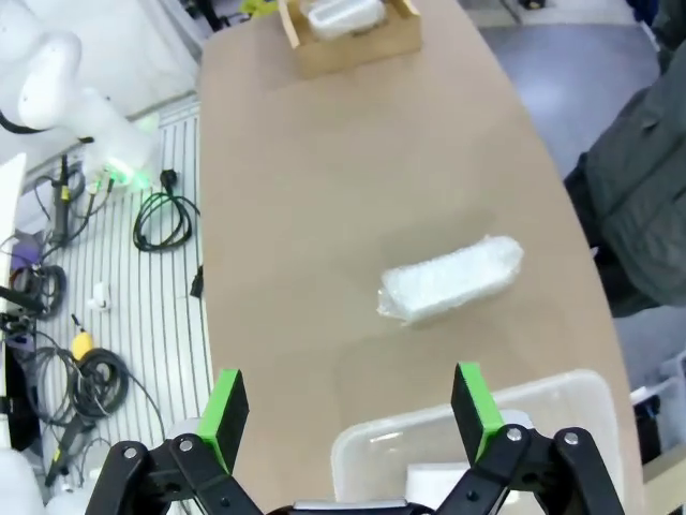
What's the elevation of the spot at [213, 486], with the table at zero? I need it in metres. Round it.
0.44 m

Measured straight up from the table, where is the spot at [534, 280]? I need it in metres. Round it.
0.00 m

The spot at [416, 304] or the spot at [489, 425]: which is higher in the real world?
the spot at [489, 425]

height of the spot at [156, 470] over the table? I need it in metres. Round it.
0.44 m

